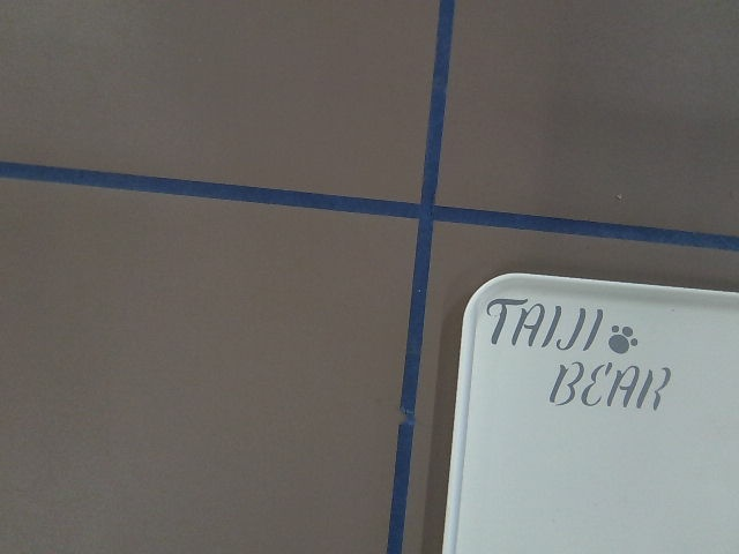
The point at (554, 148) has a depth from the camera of 35 cm.
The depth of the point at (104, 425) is 35 cm.
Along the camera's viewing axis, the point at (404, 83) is 35 cm out.
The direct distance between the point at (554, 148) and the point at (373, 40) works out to 14 cm.
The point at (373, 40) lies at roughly 35 cm from the camera.
